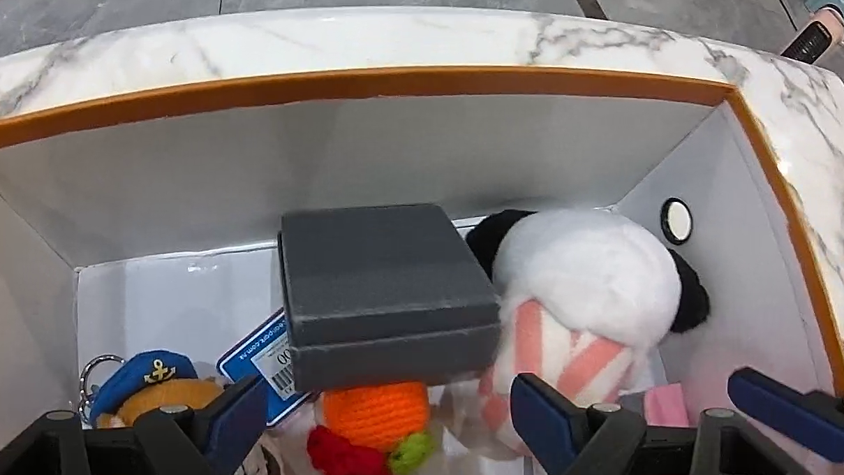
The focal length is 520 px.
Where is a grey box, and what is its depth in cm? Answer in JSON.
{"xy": [382, 282], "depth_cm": 17.2}
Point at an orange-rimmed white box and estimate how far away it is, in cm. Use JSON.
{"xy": [319, 79], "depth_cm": 13.6}
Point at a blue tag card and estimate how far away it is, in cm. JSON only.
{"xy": [264, 360], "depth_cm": 21.1}
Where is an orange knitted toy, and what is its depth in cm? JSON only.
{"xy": [376, 408], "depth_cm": 17.6}
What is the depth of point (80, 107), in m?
0.120
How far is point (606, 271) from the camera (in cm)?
17.9
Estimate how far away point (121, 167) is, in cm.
14.9
